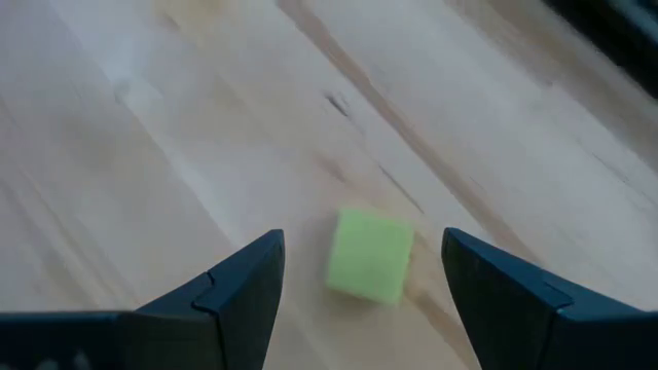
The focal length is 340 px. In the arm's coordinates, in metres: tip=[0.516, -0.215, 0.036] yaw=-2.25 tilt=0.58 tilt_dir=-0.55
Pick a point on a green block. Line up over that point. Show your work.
Green block: pixel (373, 239)
Where the gripper would land: (367, 244)
Gap right in the image ≈ 0.002 m
Gap up in the image ≈ 0.002 m
Image right, in the arm's axes = (cos(yaw), sin(yaw)) = (cos(-2.25), sin(-2.25)) = (-0.628, -0.778)
Image up, in the arm's axes = (-sin(yaw), cos(yaw)) = (0.778, -0.628)
Move = gap right * image right + gap up * image up = 0.002 * (-0.628, -0.778) + 0.002 * (0.778, -0.628) = (0.000, -0.003) m
Goal = tip + move = (0.516, -0.215) + (0.000, -0.003) = (0.516, -0.218) m
Length of the move = sqrt(0.000^2 + (-0.003)^2) = 0.003 m
Lined up before moving (within 0.02 m)? 0.003 < 0.02, so yes
